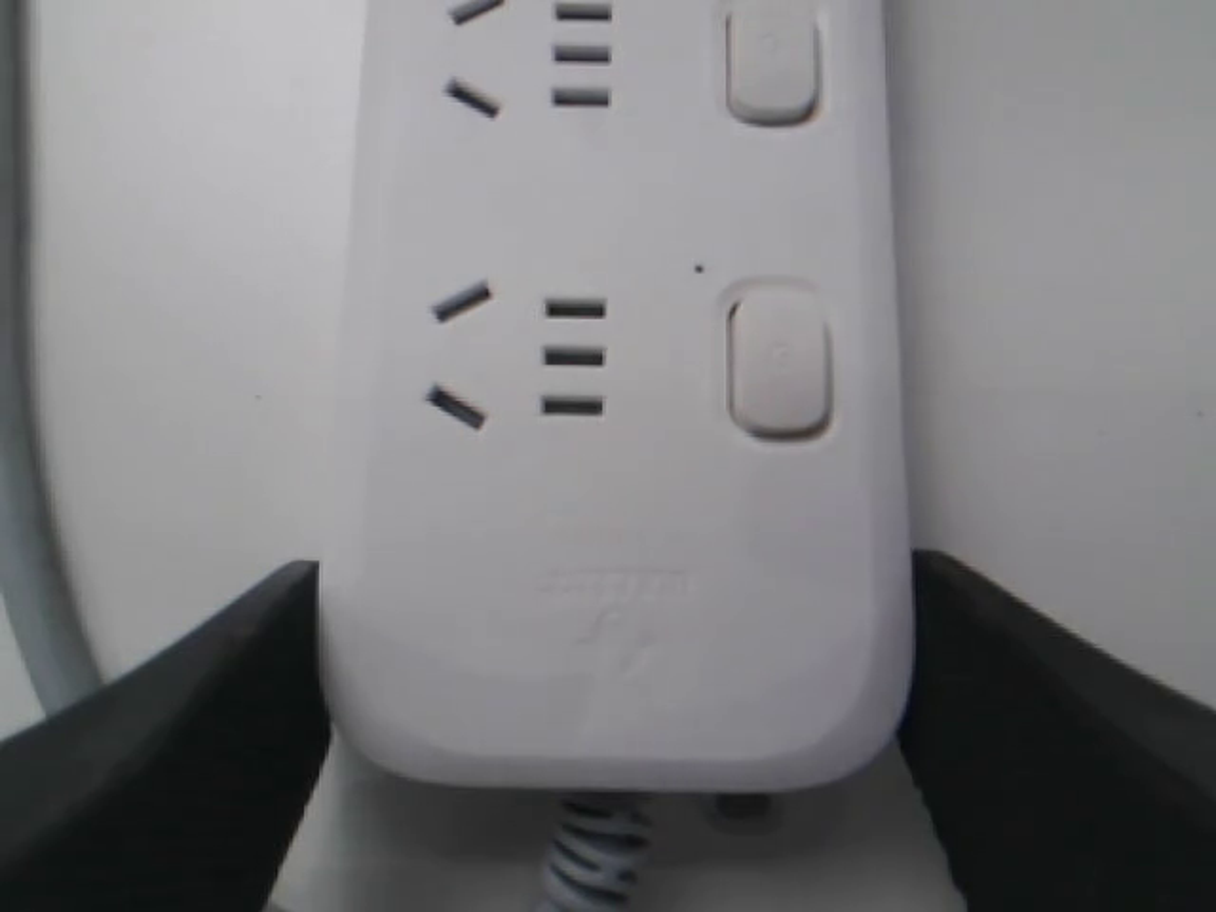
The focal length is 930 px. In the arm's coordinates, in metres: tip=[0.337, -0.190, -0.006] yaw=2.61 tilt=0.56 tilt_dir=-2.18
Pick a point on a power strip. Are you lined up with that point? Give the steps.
Power strip: pixel (618, 550)
Going straight down, the gripper lands at: (617, 662)
Offset right in the picture: about -0.001 m
Offset up in the picture: about 0.013 m
Picture right, in the arm's axes = (cos(yaw), sin(yaw)) = (cos(2.61), sin(2.61)) = (-0.862, 0.507)
Picture up, in the arm's axes = (-sin(yaw), cos(yaw)) = (-0.507, -0.862)
Move = offset right * picture right + offset up * picture up = -0.001 * (-0.862, 0.507) + 0.013 * (-0.507, -0.862) = (-0.006, -0.012) m
Target = tip + move = (0.337, -0.190) + (-0.006, -0.012) = (0.331, -0.202) m
Length of the move = sqrt((-0.006)^2 + (-0.012)^2) = 0.013 m
Lined up (within 0.02 m)? 0.013 < 0.02, so yes
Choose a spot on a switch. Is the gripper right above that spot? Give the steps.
Switch: pixel (779, 331)
Going straight down, the gripper lands at: (617, 662)
Offset right in the picture: about 0.019 m
Offset up in the picture: about 0.040 m
Picture right, in the arm's axes = (cos(yaw), sin(yaw)) = (cos(2.61), sin(2.61)) = (-0.862, 0.507)
Picture up, in the arm's axes = (-sin(yaw), cos(yaw)) = (-0.507, -0.862)
Move = offset right * picture right + offset up * picture up = 0.019 * (-0.862, 0.507) + 0.040 * (-0.507, -0.862) = (-0.037, -0.025) m
Target = tip + move = (0.337, -0.190) + (-0.037, -0.025) = (0.300, -0.215) m
Length of the move = sqrt((-0.037)^2 + (-0.025)^2) = 0.045 m
Lined up (within 0.02 m)? 0.045 >= 0.02, so no
